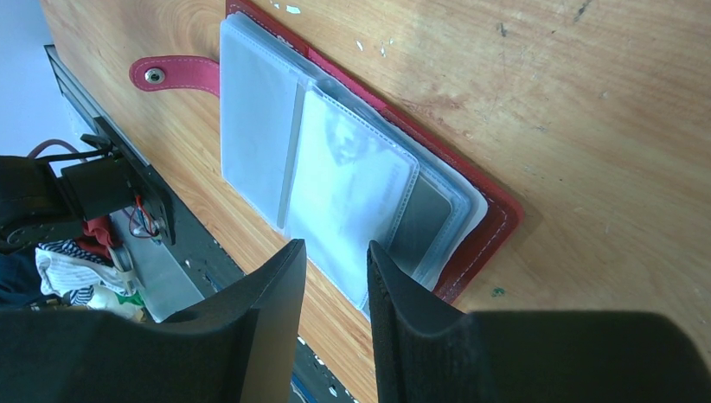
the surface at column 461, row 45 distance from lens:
11 centimetres.
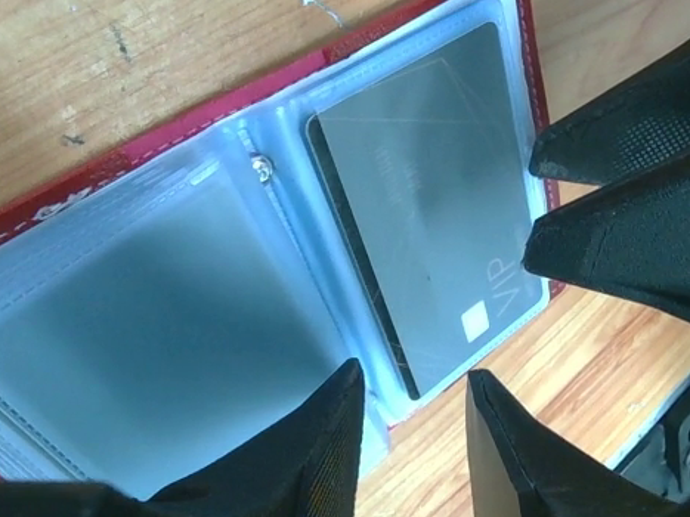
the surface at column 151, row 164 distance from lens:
12 centimetres.
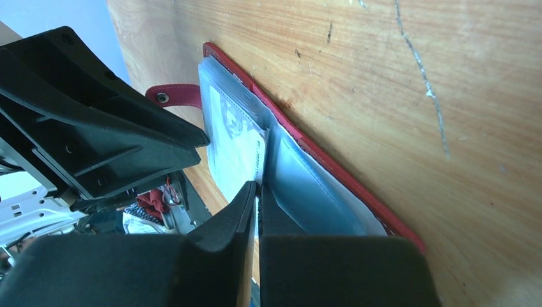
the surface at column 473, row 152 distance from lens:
6 centimetres.
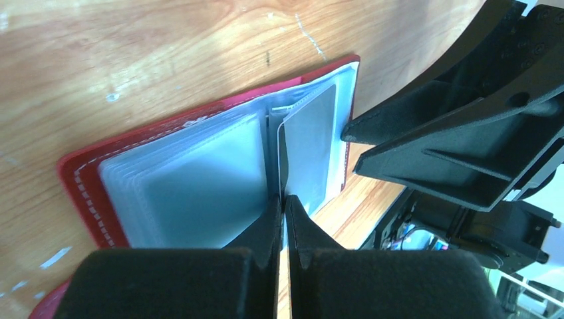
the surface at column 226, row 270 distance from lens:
3 centimetres.
